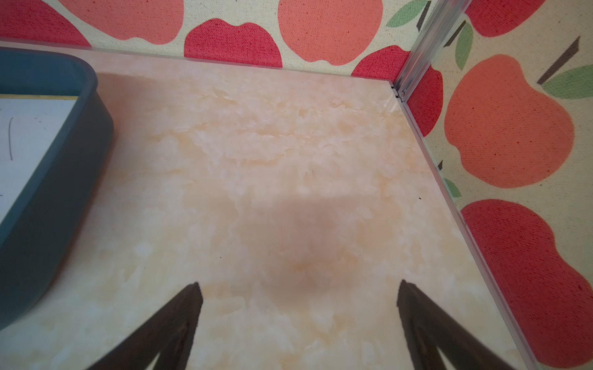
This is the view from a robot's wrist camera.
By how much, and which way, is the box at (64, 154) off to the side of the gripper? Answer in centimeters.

left: 19.2 centimeters

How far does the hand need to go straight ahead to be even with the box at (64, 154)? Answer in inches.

approx. 3.9 inches

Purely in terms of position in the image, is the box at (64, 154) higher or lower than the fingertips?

higher

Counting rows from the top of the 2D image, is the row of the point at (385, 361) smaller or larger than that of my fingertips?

larger

